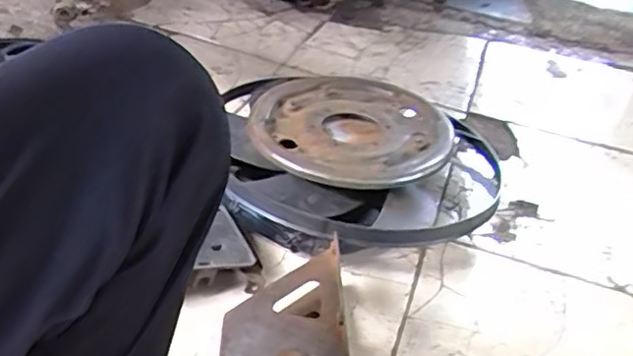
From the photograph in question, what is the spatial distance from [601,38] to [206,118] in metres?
1.108

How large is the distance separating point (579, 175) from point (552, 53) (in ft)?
1.139

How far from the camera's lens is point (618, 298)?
0.774 meters

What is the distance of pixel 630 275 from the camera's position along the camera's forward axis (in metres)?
0.792

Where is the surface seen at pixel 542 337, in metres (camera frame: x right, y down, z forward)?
(0.272, 0.193, 0.728)

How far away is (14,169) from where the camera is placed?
0.297 m

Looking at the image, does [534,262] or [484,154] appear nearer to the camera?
[534,262]

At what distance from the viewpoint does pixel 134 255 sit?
0.330m

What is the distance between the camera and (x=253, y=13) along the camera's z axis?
1.336 meters

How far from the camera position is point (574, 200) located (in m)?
0.912

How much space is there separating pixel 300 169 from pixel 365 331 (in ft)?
0.713

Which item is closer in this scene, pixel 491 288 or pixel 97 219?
pixel 97 219

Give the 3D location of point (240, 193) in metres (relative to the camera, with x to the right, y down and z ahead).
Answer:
(-0.097, 0.019, 0.765)

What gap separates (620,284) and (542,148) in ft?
0.991

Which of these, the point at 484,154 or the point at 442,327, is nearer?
the point at 442,327

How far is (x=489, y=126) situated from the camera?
3.446 feet

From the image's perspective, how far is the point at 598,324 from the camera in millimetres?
742

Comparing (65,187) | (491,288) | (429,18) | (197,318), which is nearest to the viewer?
(65,187)

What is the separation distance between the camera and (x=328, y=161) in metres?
0.792

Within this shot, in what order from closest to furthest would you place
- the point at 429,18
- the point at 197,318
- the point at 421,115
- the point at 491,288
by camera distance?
the point at 197,318, the point at 491,288, the point at 421,115, the point at 429,18

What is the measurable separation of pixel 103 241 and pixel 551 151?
2.848 feet

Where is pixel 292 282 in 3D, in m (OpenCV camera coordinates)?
(-0.028, 0.120, 0.693)

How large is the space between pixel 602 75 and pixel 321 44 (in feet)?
1.836
